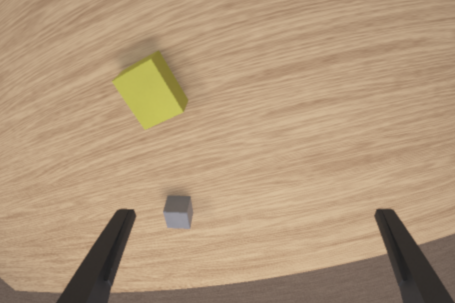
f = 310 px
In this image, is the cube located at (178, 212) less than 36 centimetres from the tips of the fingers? yes
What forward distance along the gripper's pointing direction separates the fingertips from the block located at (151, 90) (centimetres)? roughly 15.0 centimetres
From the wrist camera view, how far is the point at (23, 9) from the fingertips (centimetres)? roughly 29.8 centimetres
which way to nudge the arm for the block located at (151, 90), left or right left
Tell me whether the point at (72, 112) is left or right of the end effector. left
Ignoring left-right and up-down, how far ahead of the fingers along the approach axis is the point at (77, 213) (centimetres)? roughly 17.8 centimetres
